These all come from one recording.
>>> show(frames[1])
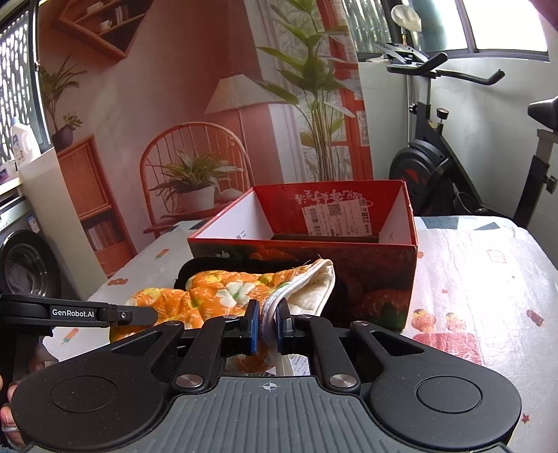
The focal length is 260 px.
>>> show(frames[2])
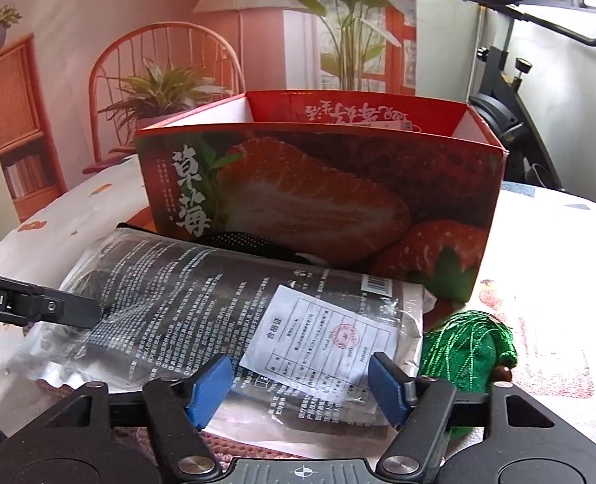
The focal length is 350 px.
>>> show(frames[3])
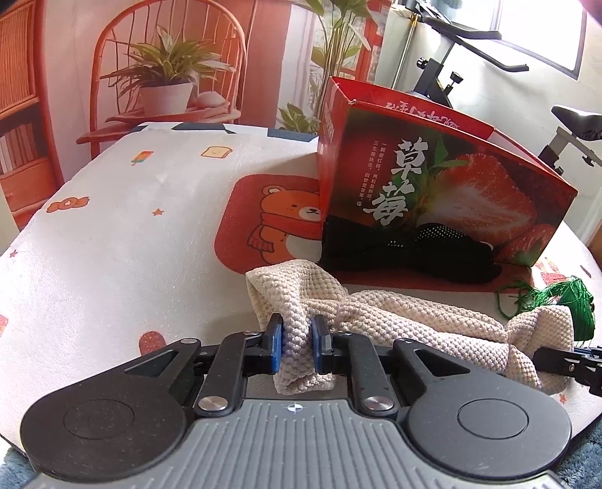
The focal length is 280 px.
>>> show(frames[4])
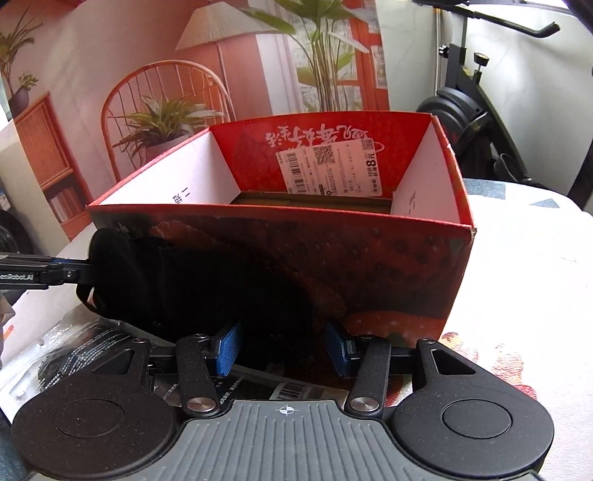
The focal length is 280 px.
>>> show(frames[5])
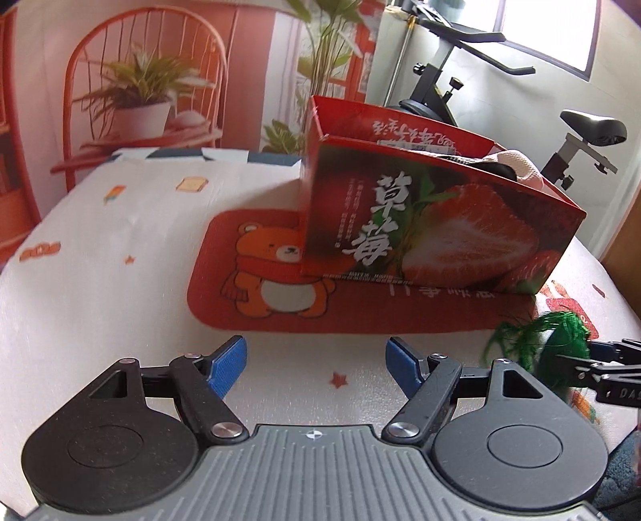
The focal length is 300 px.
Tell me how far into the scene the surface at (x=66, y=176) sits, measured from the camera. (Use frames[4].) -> 693mm
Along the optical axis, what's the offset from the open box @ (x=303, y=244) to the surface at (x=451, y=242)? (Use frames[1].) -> 143mm
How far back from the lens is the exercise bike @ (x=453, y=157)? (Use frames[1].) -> 795mm
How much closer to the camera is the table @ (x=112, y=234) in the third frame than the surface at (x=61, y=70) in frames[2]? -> 439mm
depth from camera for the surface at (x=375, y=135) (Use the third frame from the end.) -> 207mm
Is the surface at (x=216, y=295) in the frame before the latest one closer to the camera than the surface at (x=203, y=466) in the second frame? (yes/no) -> No
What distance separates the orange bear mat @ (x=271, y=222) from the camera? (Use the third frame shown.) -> 281mm
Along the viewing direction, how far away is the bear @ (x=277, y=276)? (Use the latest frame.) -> 274mm
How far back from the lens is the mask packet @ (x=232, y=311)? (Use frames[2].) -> 176mm
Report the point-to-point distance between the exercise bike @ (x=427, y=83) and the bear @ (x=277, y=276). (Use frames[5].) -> 1102mm
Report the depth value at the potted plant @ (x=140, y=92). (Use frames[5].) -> 520mm
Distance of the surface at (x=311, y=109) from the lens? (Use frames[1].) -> 871mm
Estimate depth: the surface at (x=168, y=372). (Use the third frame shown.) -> 71mm
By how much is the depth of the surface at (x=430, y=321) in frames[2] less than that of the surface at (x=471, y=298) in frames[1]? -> 54mm
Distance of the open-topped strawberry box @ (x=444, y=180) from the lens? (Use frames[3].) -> 225mm
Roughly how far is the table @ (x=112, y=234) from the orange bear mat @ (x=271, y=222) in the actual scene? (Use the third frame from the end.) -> 162mm
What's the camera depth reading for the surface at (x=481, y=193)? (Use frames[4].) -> 349mm
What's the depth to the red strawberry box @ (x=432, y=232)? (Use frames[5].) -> 246mm
